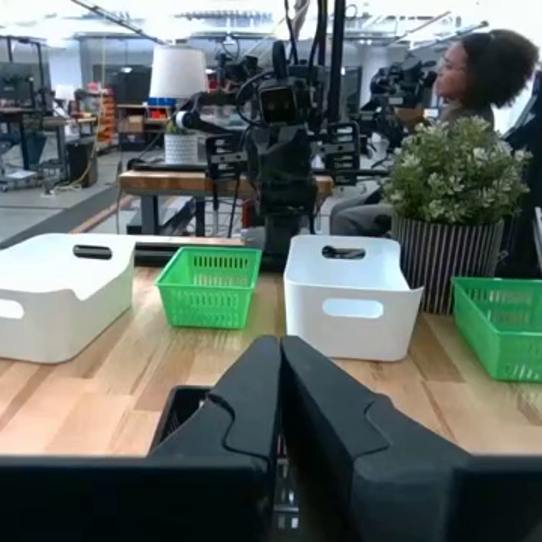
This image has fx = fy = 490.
Query: Which way is the green basket seen at column 536, row 337 from the fingertips, left or right, and how far?
1: right: 258 mm 2: left: 258 mm
Result: 1
Query: How far should the end effector advance along its axis to be level with the green basket seen at column 536, row 337?
1: 559 mm 2: 300 mm
Result: 2
